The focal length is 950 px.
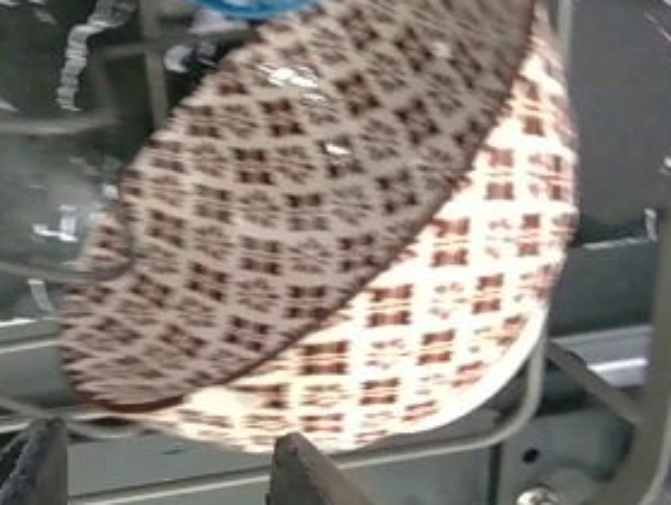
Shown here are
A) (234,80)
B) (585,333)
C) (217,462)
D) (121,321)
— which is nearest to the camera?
(121,321)

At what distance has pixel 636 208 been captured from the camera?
1.027 ft

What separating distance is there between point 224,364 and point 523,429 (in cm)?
14.2

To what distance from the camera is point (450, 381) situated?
16.5 centimetres

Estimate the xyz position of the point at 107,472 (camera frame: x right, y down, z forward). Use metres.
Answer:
(-0.074, 0.071, 0.294)

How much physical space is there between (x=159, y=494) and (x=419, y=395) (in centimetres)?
16.0

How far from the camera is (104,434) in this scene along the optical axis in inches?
10.90

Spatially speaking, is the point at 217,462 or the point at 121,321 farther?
the point at 217,462

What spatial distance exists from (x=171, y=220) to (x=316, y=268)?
0.038 meters

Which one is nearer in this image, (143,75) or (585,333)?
(143,75)

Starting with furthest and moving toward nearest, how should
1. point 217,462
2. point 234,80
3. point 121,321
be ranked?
point 217,462 > point 234,80 > point 121,321

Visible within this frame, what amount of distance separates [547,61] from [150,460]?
0.630ft

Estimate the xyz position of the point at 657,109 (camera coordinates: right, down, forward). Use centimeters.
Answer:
(9.3, -4.1, 30.1)

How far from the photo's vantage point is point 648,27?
0.291 meters

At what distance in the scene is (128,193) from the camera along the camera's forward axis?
0.229 m

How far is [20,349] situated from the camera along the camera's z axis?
27.1cm

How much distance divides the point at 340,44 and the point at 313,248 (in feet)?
0.161

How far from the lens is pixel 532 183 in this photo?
0.508 feet

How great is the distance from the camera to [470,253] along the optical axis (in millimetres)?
148

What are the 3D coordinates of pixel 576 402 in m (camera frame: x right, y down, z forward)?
(0.079, 0.051, 0.331)

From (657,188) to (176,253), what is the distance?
161mm

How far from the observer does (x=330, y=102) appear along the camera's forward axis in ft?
0.769
